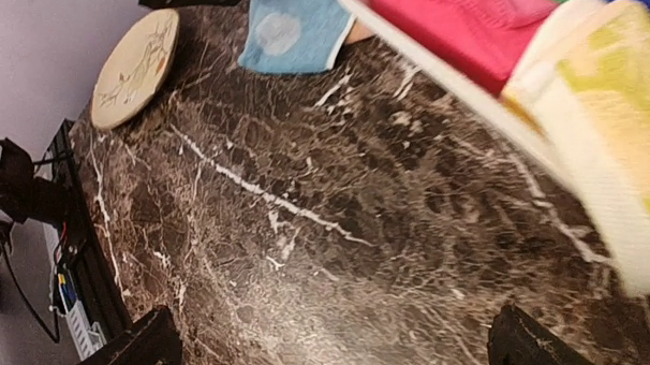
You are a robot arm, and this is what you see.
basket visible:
yes
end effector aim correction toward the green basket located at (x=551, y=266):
not in frame
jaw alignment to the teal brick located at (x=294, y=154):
no teal brick in view
